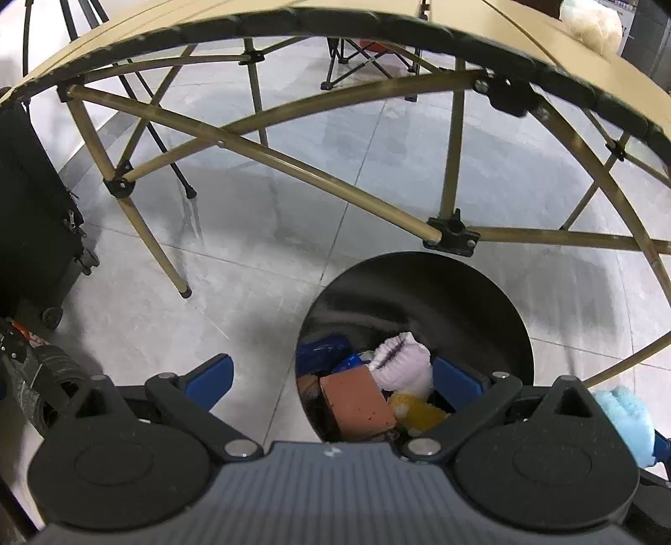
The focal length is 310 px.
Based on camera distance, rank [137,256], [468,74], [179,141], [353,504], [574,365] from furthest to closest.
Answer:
[179,141] > [137,256] > [574,365] > [468,74] > [353,504]

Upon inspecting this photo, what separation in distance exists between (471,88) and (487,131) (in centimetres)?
95.6

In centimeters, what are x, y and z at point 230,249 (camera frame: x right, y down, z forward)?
(-22.3, -6.6, 64.0)

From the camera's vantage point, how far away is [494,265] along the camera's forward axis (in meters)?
0.624

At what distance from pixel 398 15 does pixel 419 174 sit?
72.8 centimetres

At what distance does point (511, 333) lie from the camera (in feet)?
0.903

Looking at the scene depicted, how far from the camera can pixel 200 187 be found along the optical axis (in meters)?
0.739

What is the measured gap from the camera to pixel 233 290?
592 millimetres

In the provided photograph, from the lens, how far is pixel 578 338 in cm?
53.3

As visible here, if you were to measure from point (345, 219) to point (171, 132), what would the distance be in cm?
73.4

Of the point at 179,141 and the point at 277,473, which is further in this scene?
the point at 179,141

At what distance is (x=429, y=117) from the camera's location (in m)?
0.913

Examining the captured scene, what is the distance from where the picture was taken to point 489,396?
0.256ft

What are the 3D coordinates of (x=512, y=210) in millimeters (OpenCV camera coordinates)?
(464, -183, 709)

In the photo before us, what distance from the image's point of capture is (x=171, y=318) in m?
0.559

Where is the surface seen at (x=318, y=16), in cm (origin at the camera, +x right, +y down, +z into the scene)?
(-0.6, -10.2, 8.8)

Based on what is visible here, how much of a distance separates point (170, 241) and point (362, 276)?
1.778 ft

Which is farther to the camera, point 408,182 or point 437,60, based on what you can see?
point 437,60

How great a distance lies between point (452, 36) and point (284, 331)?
0.519 metres

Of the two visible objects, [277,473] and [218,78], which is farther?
[218,78]

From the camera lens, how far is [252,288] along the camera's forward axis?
595 mm

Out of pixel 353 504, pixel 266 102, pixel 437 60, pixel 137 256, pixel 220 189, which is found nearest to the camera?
pixel 353 504

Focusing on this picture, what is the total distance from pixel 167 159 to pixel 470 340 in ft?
1.312
